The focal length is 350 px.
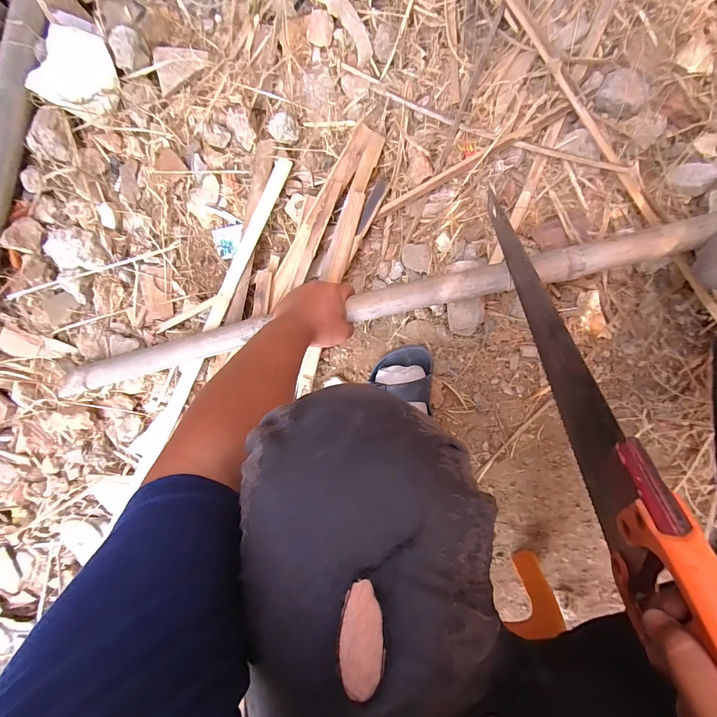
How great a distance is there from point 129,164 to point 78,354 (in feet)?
1.123

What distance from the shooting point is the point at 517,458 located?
603 millimetres

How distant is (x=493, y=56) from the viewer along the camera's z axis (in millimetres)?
514

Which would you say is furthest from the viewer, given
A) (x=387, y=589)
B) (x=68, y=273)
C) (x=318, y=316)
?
(x=68, y=273)

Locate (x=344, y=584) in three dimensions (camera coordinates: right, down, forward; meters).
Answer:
(-0.006, 0.110, 0.171)

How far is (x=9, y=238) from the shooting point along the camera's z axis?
0.586m

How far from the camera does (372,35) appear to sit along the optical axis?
0.534m

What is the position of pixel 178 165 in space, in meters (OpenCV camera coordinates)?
(-0.293, -0.314, 0.576)

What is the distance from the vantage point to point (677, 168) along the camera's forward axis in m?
0.506

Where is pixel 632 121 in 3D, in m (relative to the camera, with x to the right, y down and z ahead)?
(0.405, -0.348, 0.512)

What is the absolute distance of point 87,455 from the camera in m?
0.635

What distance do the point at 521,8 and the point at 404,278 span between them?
38.9cm

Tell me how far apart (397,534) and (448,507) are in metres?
0.035

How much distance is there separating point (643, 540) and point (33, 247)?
34.79 inches

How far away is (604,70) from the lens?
1.635ft

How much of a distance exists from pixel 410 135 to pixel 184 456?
0.552 meters

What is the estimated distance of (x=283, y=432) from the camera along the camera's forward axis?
0.214 m

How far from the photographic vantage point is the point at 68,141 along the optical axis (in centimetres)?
57.6

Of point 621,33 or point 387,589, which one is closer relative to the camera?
point 387,589

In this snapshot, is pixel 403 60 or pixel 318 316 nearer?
pixel 318 316

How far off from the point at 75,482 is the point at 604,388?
94.6 centimetres

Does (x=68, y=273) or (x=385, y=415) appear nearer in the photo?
(x=385, y=415)

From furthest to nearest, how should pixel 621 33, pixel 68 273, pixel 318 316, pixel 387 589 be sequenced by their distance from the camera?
1. pixel 68 273
2. pixel 621 33
3. pixel 318 316
4. pixel 387 589
